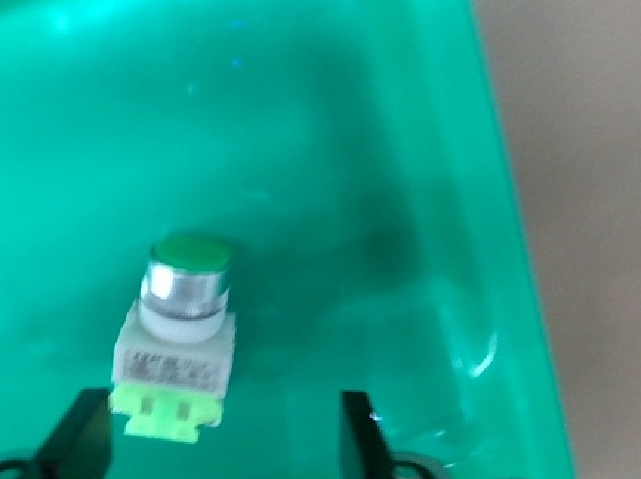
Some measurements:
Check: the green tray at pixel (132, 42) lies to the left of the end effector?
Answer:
yes
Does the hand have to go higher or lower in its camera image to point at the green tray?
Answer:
up
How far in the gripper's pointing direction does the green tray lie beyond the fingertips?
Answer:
roughly 0.016 m
